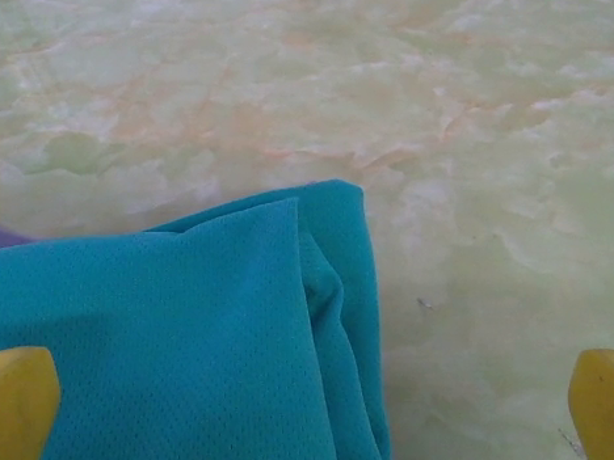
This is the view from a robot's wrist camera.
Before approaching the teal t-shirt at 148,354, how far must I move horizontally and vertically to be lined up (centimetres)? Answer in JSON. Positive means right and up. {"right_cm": -3.8, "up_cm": -2.0}
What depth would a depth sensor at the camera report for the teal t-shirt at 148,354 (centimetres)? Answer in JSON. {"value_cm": 11.9}
